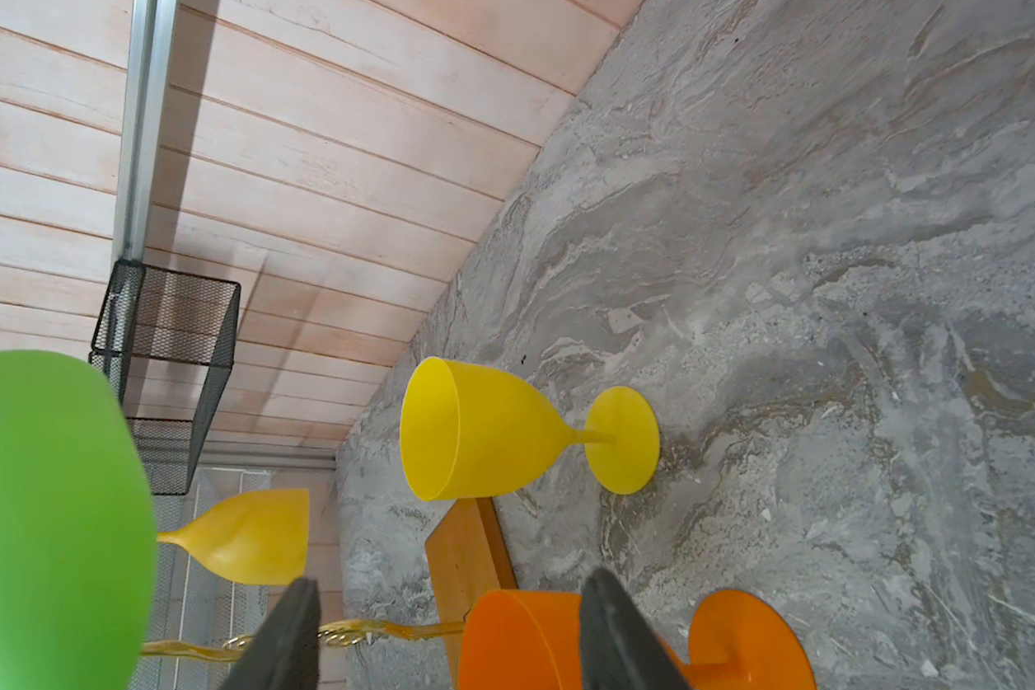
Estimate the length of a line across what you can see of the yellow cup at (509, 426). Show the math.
True size ≈ 18.8 cm
Endpoints: (401, 430), (656, 422)
Size in the image = √((656 - 401)² + (430 - 422)²) = 255 px
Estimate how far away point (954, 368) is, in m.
0.257
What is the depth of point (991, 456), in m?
0.242
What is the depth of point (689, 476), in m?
0.372
